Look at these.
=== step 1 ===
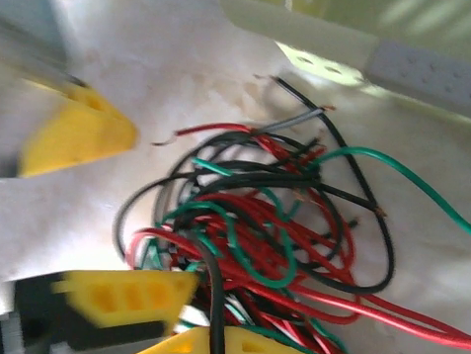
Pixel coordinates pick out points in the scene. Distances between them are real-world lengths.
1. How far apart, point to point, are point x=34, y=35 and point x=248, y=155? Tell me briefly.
Roughly 5.8in in a straight line.
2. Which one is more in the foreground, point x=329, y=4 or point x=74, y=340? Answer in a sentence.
It's point x=74, y=340.
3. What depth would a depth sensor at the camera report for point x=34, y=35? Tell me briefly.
Roughly 3.4in.
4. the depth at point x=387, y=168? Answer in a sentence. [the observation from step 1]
Its depth is about 7.7in.
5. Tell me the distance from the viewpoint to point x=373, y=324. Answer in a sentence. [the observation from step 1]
The camera is 7.3in from point x=373, y=324.
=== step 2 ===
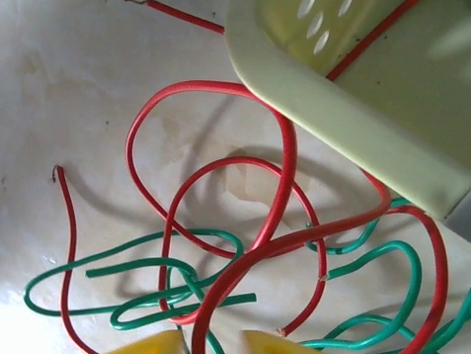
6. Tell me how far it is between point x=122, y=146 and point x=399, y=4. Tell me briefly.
About 5.3in.
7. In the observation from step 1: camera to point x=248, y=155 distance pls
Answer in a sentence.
Its depth is about 8.8in.
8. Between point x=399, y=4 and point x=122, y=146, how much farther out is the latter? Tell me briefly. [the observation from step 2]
by 1.5in
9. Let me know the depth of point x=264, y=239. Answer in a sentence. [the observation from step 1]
I'd estimate 6.6in.
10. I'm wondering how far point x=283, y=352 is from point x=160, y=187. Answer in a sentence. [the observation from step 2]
That's roughly 4.9in.
